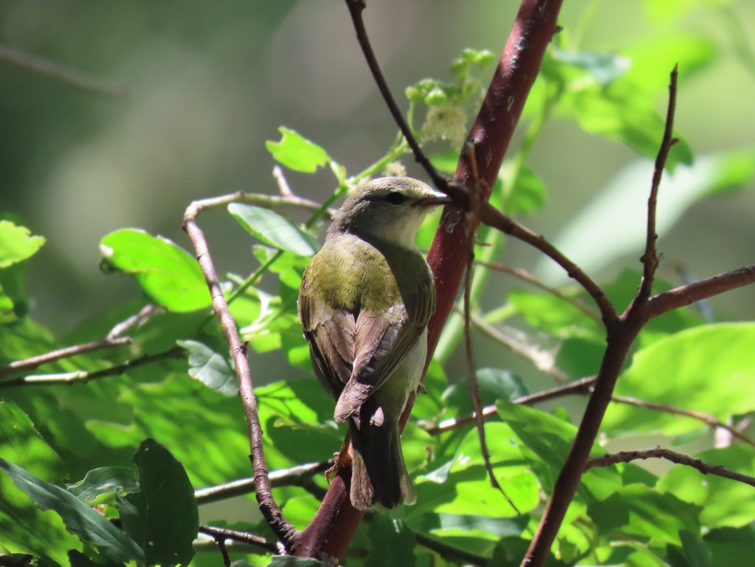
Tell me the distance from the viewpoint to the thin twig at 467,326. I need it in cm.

30.3 centimetres

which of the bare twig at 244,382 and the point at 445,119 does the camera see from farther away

The point at 445,119

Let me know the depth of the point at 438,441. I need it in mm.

428 millimetres

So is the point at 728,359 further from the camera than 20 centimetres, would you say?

Yes

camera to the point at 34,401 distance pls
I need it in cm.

41.6 centimetres

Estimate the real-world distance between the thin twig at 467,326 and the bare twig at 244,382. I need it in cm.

7.5 centimetres

